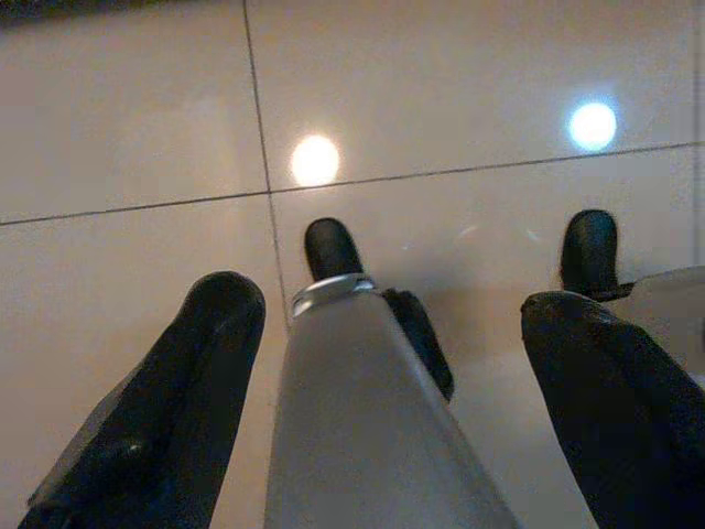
> Could you estimate how far the point at x=120, y=191 is from the camera? Reply in plain English.
59.0 centimeters, roughly.
> what depth is the point at x=145, y=362 at
Reply in plain English.
I'd say 7.1 centimeters.
> Give me the depth of the point at x=203, y=257. Reply in plain English.
About 60.6 centimeters from the camera.
> If you stretched a string from the point at x=204, y=355 straight to the point at x=554, y=320, how long would it be? Reply in plain English.
Roughly 6.8 centimeters.
> Report the depth value at the point at x=204, y=355. Reply in plain English.
I'd say 7.2 centimeters.
> Camera-to-point at x=554, y=320 range? Reply in plain English.
It's roughly 9.2 centimeters from the lens.
